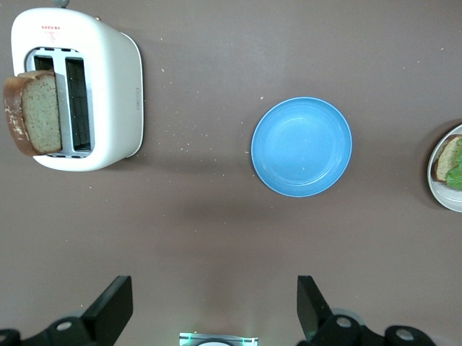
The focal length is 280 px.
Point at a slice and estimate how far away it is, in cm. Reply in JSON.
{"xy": [29, 93], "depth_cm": 33.5}
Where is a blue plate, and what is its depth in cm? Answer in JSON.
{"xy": [302, 143], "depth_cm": 56.0}
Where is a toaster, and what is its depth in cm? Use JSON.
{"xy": [95, 60], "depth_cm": 37.6}
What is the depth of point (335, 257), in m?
0.636
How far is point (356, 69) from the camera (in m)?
0.532
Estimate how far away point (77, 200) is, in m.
0.598
